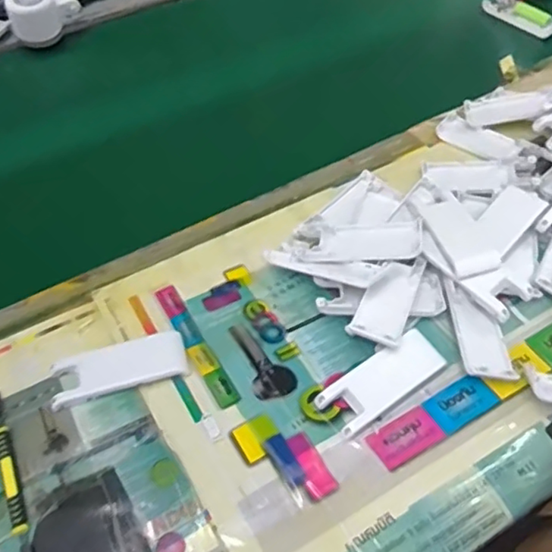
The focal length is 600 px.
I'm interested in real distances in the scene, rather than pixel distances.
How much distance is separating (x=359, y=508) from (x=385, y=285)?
0.182m

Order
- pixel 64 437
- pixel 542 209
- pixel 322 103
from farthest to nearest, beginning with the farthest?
pixel 322 103 → pixel 542 209 → pixel 64 437

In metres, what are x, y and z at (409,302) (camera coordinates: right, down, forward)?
(0.109, 0.022, 0.489)

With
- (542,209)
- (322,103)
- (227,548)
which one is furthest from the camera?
(322,103)

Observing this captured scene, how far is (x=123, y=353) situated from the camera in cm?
46.5

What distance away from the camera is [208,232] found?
0.560 m

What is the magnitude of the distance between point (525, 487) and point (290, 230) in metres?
0.282

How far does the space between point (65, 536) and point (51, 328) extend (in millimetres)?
166

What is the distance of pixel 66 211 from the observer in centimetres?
70.6

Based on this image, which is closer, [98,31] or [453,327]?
[453,327]

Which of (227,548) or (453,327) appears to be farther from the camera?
(453,327)

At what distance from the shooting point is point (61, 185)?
69.3cm

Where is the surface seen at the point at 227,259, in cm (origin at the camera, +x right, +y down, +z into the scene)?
(-4.3, -1.4, 53.7)

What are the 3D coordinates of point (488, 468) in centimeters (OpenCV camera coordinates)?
(14.8, 13.4, 41.4)

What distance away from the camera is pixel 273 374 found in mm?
468

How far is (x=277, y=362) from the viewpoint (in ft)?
1.559

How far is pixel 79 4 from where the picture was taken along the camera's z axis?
80.2cm

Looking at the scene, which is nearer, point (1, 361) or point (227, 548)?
point (227, 548)

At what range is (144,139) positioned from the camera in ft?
2.320

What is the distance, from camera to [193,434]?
0.435 meters

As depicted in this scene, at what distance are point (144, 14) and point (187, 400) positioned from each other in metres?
0.601

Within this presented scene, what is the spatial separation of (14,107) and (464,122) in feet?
1.715

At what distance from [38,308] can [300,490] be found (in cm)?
26.7
